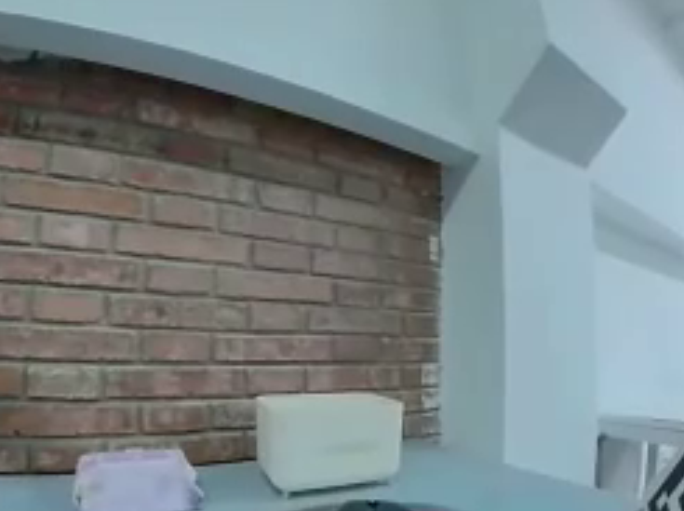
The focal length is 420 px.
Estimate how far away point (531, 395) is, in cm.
87.3
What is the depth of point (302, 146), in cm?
81.3
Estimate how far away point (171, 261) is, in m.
0.661
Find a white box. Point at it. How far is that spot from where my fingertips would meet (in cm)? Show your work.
Where the fingertips would meet: at (399, 489), depth ≈ 11.0 cm
White box: at (336, 439), depth ≈ 57.1 cm
Ahead = object depth − fingertip depth = 57.1 − 11.0 = 46.1 cm
Right of the fingertips ≈ -5.6 cm
Down from the fingertips ≈ 14.8 cm
Total distance = √(ahead² + right² + down²) = √(46.1² + (-5.6)² + 14.8²) = 48.7 cm
